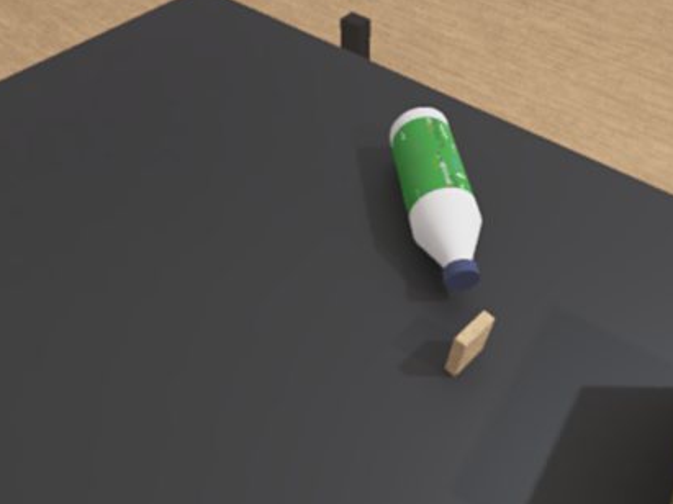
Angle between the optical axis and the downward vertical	40 deg
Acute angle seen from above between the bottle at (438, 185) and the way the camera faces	4 deg
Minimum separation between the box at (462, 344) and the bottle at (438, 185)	43 millimeters
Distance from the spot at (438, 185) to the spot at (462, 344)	160 millimeters
